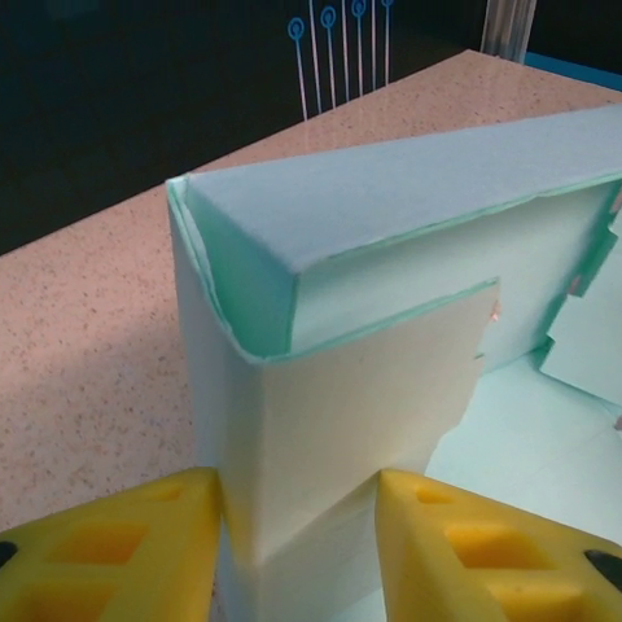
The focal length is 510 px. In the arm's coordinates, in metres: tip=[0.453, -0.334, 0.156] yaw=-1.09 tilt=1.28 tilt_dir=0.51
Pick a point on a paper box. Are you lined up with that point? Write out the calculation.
Paper box: at (394, 220)
Going straight down, the gripper lands at: (298, 495)
Offset right in the picture ≈ 0.017 m
Offset up in the picture ≈ 0.013 m
Picture right, in the arm's axes = (cos(yaw), sin(yaw)) = (cos(-1.09), sin(-1.09)) = (0.462, -0.887)
Picture up, in the arm's axes = (-sin(yaw), cos(yaw)) = (0.887, 0.462)
Move = offset right * picture right + offset up * picture up = 0.017 * (0.462, -0.887) + 0.013 * (0.887, 0.462) = (0.019, -0.009) m
Target = tip + move = (0.453, -0.334) + (0.019, -0.009) = (0.472, -0.343) m
Length of the move = sqrt(0.019^2 + (-0.009)^2) = 0.021 m
Lined up (within 0.02 m)? 0.021 >= 0.02, so no
